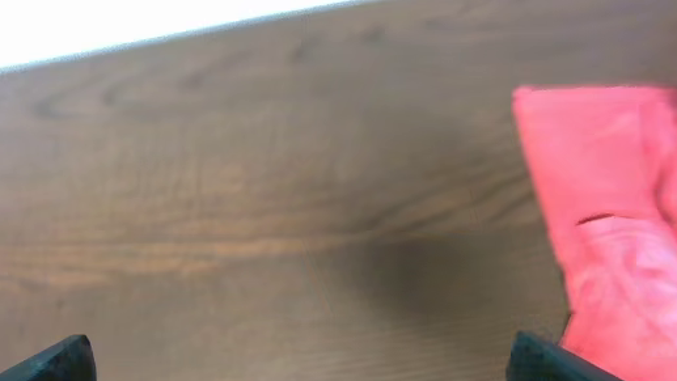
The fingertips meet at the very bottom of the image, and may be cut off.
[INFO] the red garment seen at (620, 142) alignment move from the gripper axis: 28.9 cm to the right / 2.8 cm down
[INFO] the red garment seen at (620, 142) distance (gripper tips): 41.8 cm
